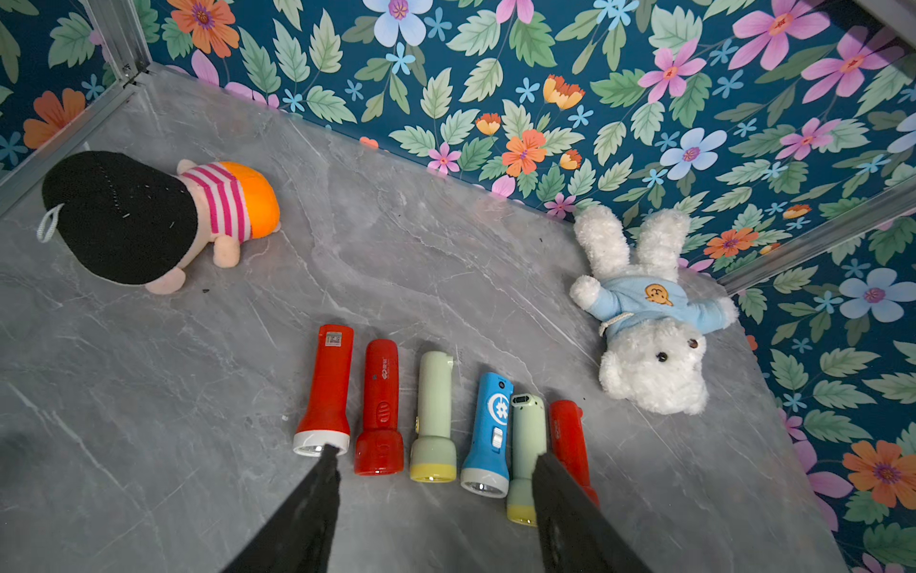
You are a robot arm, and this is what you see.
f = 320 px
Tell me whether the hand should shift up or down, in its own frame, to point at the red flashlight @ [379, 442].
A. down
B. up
A.
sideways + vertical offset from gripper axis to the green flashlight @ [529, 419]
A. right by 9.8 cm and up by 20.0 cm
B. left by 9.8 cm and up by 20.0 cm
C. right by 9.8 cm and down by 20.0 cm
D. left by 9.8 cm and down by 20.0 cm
C.
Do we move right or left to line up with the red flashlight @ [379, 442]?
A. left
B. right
A.
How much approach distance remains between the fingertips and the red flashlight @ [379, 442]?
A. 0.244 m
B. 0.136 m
B.
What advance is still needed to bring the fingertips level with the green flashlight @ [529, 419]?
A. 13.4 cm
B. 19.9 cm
B.
